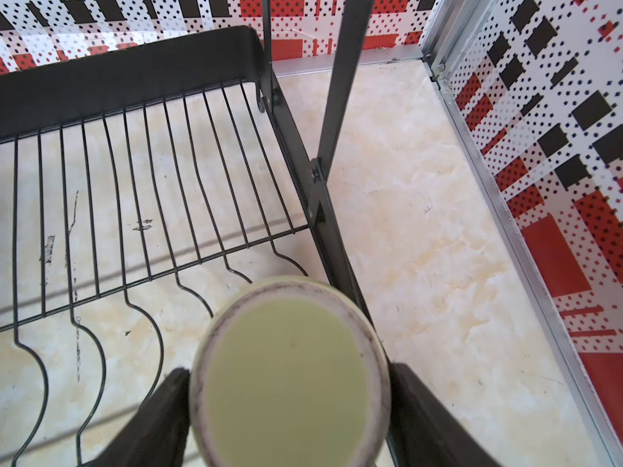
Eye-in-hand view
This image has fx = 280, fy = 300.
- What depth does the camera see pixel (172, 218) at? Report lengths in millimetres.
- Close to 219 millimetres.
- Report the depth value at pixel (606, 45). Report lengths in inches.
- Estimated at 9 inches.
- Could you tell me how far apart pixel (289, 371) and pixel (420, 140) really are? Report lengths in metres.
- Roughly 0.27 metres.
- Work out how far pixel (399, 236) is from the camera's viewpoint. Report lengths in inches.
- Close to 10 inches.
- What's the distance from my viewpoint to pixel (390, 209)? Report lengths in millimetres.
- I'd estimate 255 millimetres.
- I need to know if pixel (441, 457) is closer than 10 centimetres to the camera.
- Yes
